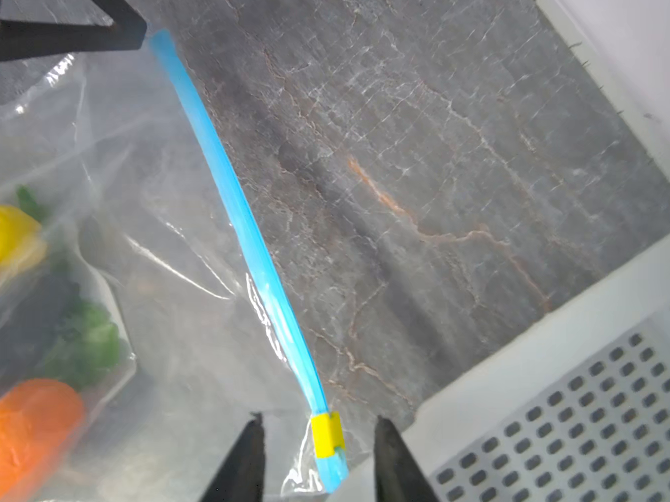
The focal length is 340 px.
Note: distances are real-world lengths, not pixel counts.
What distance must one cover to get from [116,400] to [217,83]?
0.224m

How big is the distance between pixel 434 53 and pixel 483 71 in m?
0.040

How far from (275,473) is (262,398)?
0.041 metres

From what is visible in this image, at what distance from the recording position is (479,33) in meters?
0.271

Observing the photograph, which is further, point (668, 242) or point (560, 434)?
point (560, 434)

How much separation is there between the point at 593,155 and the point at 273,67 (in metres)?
0.245

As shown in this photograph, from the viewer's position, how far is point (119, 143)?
0.806 feet

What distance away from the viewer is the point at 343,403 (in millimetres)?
212

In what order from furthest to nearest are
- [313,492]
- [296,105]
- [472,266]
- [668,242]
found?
[296,105] > [472,266] > [313,492] > [668,242]

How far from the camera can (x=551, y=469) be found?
0.668 feet

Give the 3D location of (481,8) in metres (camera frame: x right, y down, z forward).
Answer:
(0.118, -0.185, 0.276)

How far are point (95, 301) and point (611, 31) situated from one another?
42.9 centimetres

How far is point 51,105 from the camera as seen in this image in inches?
9.94

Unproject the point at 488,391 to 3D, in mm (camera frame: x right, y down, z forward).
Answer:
(52, 44, 117)

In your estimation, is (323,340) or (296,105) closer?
(323,340)

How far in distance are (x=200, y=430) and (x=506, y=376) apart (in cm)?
18.0

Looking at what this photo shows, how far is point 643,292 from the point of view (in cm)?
12.6

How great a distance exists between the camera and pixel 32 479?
0.533ft

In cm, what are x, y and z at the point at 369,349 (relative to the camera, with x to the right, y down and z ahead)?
(2.2, 6.0, 21.9)

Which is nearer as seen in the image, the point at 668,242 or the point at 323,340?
the point at 668,242

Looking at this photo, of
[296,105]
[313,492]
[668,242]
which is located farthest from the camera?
[296,105]

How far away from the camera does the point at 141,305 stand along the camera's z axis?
0.727 ft

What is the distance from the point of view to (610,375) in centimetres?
21.8
